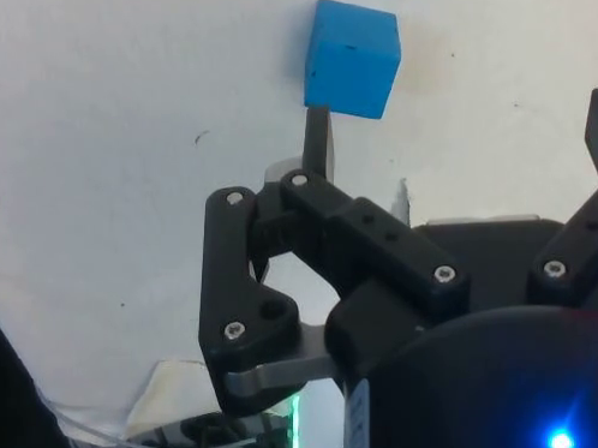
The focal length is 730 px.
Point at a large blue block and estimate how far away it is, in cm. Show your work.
Location: (354, 52)
Edges: (343, 111), (363, 8)
Size in pixels = √((363 − 343)² + (111 − 8)²) = 105 px
Physical size ≈ 6.5 cm
Depth = focal length × physical size ÷ size in pixels = 730 × 6.5 ÷ 105 = 45.2 cm
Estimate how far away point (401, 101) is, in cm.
50.7
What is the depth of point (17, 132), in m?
0.52
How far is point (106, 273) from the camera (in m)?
0.63
